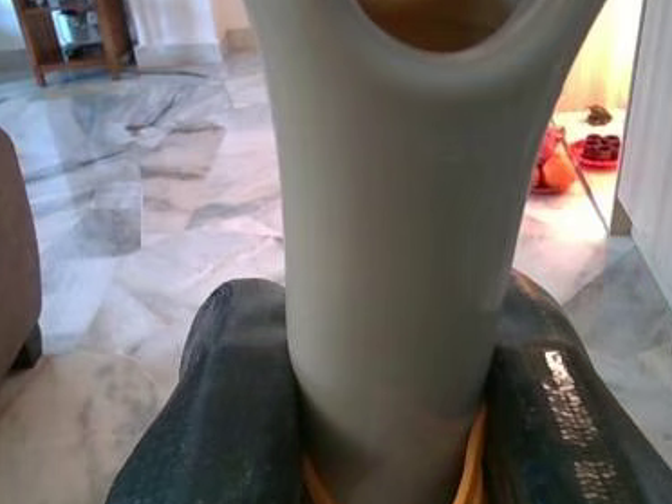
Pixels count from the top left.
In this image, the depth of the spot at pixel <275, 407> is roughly 0.07 meters.
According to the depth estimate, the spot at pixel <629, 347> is 1.28 meters from the camera.
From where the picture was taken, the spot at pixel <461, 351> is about 0.07 meters away.
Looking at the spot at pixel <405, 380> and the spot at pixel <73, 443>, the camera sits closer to the spot at pixel <405, 380>.
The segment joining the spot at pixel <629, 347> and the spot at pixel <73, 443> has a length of 0.95 meters.
